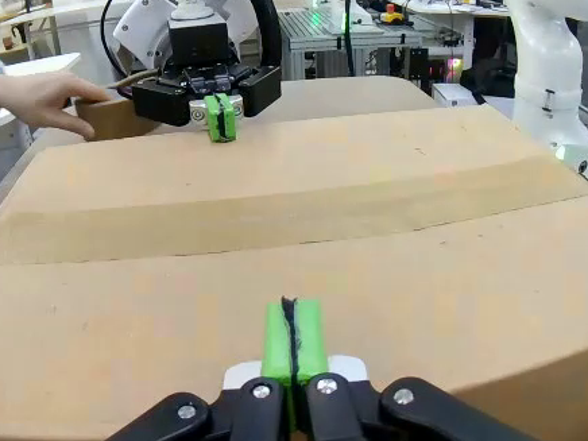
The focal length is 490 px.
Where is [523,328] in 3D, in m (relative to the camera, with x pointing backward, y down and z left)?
(-0.169, 0.041, -0.087)

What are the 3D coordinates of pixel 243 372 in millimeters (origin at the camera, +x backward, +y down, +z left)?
(-120, 39, 12)

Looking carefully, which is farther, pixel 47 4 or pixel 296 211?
pixel 47 4

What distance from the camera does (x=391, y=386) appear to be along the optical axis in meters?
0.105

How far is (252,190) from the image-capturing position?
0.865 ft

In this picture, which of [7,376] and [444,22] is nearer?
[7,376]

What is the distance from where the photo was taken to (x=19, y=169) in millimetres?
554

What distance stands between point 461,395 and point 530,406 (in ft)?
0.138

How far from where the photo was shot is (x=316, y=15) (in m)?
2.388

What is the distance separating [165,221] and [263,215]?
0.050 metres

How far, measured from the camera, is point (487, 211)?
0.239 metres

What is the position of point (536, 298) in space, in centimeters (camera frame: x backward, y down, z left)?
(-18.1, 3.3, -9.9)

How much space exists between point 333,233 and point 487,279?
0.073 m

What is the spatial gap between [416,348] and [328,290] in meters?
0.044

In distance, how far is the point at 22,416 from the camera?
0.443 ft

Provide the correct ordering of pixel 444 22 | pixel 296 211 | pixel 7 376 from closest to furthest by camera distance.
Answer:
pixel 7 376 < pixel 296 211 < pixel 444 22

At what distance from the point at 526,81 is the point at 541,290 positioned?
591 mm

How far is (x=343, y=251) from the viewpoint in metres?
0.216

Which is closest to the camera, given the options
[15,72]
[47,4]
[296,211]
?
[296,211]

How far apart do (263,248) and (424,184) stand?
103 mm

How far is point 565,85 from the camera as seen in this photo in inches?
24.97

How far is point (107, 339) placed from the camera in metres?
0.169

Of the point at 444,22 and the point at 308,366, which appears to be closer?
the point at 308,366
